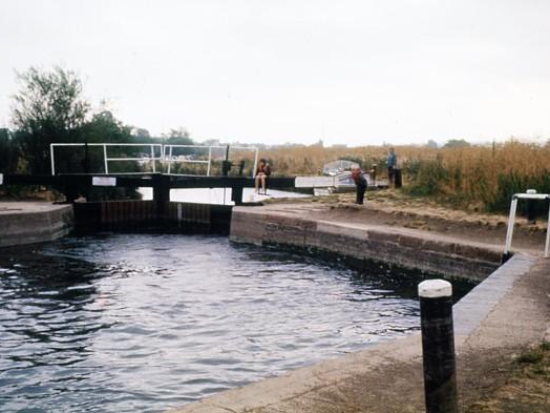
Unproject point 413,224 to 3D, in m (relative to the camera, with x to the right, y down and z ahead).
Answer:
(3.05, 0.39, 14.04)

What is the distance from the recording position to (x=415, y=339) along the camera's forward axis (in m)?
5.61

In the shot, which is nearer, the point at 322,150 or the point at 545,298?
the point at 545,298

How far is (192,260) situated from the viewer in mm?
14013

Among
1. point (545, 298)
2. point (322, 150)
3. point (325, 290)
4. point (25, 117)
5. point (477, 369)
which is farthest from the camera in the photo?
point (322, 150)

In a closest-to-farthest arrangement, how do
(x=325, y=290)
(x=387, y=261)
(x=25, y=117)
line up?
(x=325, y=290)
(x=387, y=261)
(x=25, y=117)

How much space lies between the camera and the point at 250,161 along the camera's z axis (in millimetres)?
37435

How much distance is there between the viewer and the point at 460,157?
18.5m

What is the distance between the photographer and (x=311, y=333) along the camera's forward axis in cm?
800

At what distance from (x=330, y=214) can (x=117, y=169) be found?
41.6 ft

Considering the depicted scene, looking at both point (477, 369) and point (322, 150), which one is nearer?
point (477, 369)

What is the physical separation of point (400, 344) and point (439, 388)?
1910 mm

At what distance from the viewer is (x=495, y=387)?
14.0 ft

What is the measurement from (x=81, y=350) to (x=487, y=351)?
14.9 ft

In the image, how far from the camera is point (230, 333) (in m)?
7.92

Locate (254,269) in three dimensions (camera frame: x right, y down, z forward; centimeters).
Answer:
(-42, 128, 1290)

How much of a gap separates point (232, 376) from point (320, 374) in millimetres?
1885

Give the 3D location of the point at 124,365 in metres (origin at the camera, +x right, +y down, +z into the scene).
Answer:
(-1.60, 1.68, 6.73)

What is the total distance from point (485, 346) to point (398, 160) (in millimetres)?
24283

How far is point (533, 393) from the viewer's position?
414cm

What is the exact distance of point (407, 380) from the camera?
14.7 ft

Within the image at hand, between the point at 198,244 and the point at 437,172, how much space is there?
700cm

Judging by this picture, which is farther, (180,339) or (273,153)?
(273,153)
